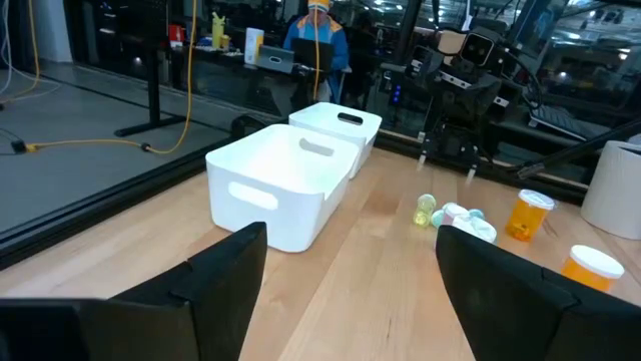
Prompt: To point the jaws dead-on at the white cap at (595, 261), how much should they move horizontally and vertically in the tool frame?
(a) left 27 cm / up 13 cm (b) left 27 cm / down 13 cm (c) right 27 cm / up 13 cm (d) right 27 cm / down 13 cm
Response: d

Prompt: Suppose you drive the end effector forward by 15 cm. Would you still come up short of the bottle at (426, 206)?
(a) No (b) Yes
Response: b

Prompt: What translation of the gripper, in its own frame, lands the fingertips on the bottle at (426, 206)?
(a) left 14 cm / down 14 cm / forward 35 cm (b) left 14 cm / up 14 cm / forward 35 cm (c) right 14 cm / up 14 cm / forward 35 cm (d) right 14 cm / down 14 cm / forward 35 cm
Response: d

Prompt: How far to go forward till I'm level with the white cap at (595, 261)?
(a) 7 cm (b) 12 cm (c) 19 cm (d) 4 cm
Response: c

